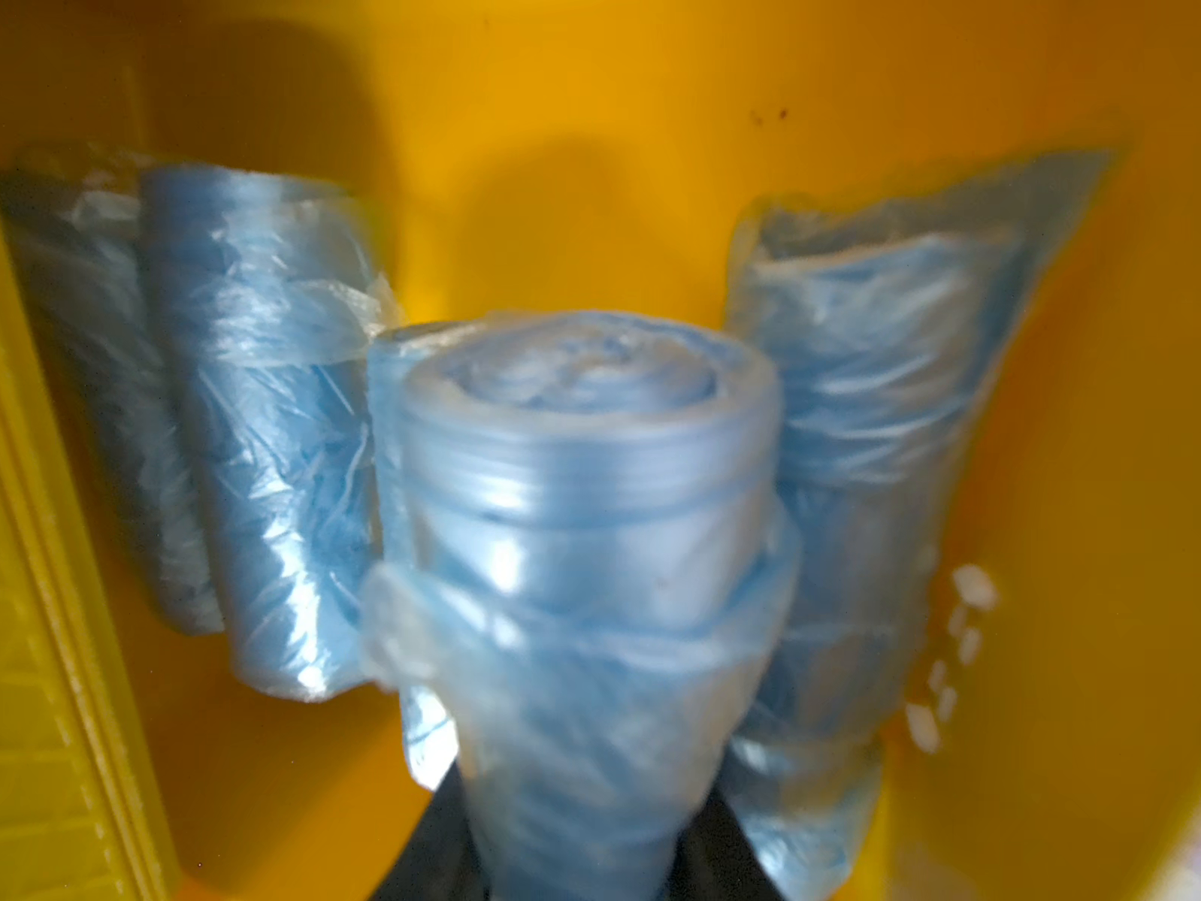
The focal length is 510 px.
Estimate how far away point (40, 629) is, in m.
0.075
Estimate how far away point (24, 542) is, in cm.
7.1
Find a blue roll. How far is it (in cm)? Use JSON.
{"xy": [263, 276], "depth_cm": 9.3}
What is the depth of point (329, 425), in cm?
10.6
